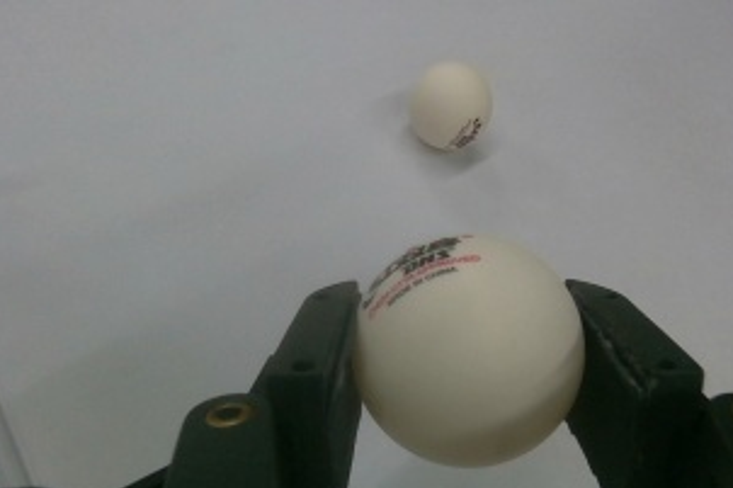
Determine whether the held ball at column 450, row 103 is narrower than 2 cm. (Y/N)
N
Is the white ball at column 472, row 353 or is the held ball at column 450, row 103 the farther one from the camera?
That's the held ball.
